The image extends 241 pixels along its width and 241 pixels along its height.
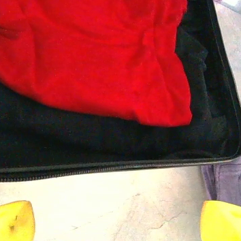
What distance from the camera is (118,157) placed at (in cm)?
30.9

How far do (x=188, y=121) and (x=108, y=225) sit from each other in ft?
0.498

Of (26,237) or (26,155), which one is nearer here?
(26,237)

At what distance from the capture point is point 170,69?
333 millimetres

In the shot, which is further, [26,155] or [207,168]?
[207,168]

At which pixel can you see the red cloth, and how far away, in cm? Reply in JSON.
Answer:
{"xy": [78, 39], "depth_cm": 27.6}

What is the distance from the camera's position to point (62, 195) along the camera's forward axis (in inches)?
11.24

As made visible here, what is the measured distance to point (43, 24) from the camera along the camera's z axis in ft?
0.838

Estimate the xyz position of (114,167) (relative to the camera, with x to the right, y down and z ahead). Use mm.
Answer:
(-4, 34, 198)

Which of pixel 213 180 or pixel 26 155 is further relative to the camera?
pixel 213 180

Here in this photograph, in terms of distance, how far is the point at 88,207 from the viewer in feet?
0.983

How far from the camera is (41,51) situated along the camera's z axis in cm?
23.7

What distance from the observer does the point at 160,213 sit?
359 millimetres

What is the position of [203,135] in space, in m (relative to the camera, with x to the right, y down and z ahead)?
(0.103, 0.019, 0.336)

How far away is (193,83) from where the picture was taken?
0.339 meters

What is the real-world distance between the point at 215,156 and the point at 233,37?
1.466 ft

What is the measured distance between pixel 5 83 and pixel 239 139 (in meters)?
0.279

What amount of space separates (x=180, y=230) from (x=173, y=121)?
0.166 m
